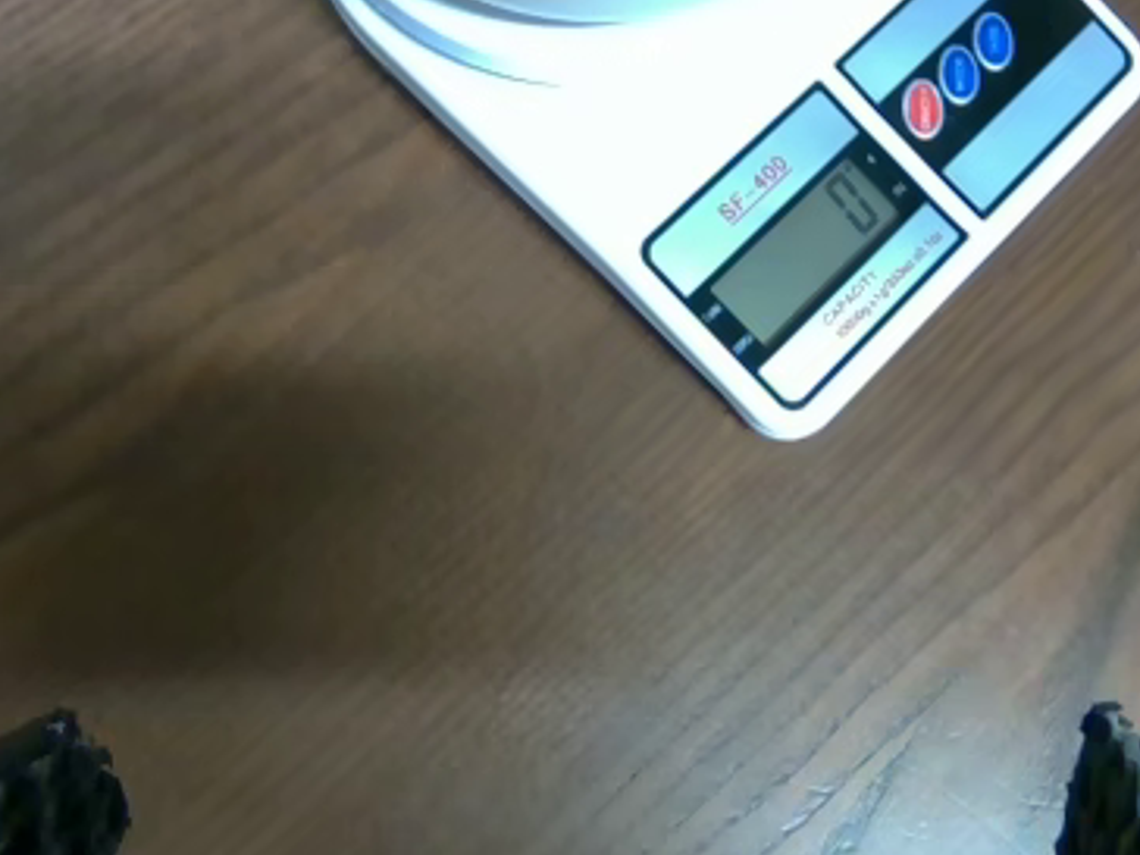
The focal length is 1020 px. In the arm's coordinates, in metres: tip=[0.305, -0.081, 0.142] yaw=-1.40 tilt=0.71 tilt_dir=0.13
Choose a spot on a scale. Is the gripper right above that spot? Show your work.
Scale: at (784, 70)
Going straight down, the gripper lands at: (571, 732)
Gap right in the image: about 0.050 m
Gap up in the image: about 0.162 m
Image right, in the arm's axes = (cos(yaw), sin(yaw)) = (cos(-1.40), sin(-1.40)) = (0.170, -0.985)
Image up, in the arm's axes = (-sin(yaw), cos(yaw)) = (0.985, 0.170)
Move = gap right * image right + gap up * image up = 0.050 * (0.170, -0.985) + 0.162 * (0.985, 0.170) = (0.168, -0.022) m
Target = tip + move = (0.305, -0.081) + (0.168, -0.022) = (0.473, -0.103) m
Length of the move = sqrt(0.168^2 + (-0.022)^2) = 0.169 m
Lined up (within 0.02 m)? 0.169 >= 0.02, so no
